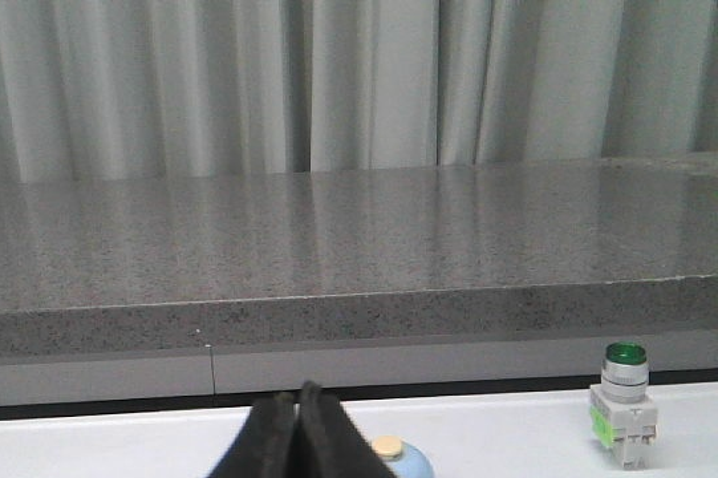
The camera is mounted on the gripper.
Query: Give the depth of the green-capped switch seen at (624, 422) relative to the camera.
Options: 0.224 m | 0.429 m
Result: 0.429 m
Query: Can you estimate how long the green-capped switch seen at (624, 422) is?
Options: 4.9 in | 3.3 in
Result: 3.3 in
